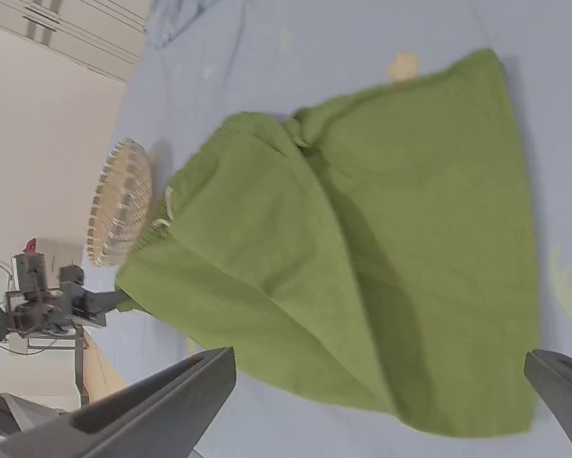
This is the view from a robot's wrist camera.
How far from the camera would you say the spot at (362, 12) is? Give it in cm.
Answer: 31.2 cm
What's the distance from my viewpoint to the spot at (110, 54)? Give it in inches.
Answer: 74.3 in
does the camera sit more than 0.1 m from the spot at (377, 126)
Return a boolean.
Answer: true
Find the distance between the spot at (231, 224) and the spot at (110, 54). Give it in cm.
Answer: 223.0 cm
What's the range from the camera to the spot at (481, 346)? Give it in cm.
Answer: 16.8 cm
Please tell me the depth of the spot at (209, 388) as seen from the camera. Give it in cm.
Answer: 8.7 cm
